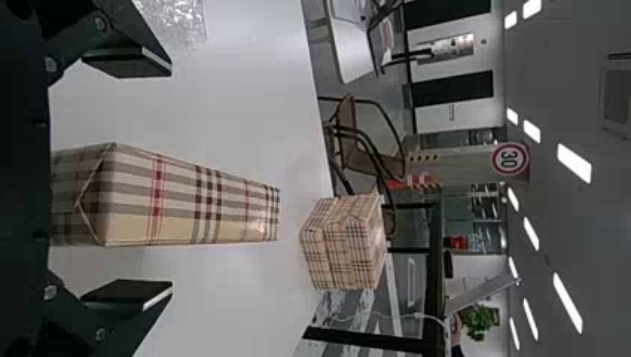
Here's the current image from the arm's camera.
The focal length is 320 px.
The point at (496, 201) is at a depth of 776.1 cm.
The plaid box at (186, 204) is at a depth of 11.6 cm.
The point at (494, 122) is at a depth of 719.1 cm.
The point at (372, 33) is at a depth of 152.8 cm.
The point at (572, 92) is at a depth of 422.8 cm.
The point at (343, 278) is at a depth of 45.3 cm.
